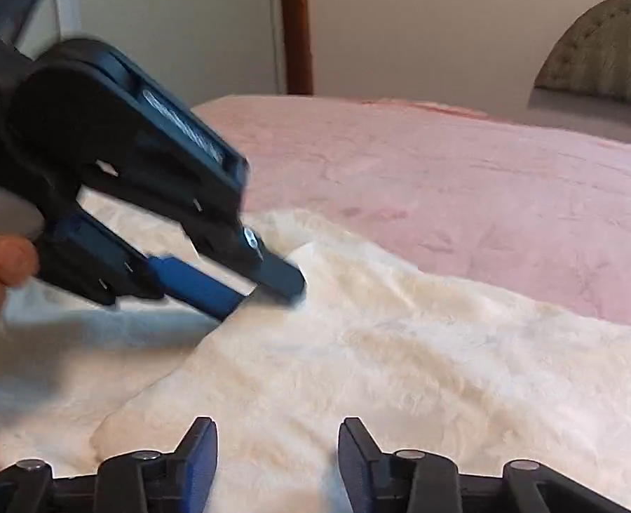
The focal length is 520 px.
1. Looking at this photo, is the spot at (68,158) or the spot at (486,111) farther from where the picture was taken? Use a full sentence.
Of the spot at (68,158) and the spot at (486,111), the one farther from the camera is the spot at (486,111).
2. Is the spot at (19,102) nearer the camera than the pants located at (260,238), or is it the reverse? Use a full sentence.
I don't see the pants anywhere in the frame.
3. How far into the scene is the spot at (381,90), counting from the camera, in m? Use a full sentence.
Along the camera's viewing axis, the spot at (381,90) is 1.613 m out.
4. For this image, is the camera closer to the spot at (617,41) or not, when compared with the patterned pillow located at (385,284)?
This photo doesn't show any patterned pillow.
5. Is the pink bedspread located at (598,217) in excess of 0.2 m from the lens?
Yep.
